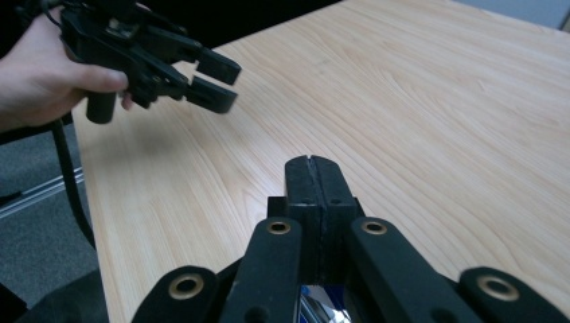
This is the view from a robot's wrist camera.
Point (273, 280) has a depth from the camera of 5.3 centimeters.
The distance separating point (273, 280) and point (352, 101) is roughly 30.6 centimeters.
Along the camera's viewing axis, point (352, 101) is 33.4 centimeters out.
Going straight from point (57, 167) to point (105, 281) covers 131.5 centimeters.
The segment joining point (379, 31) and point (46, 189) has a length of 134.0 centimeters.
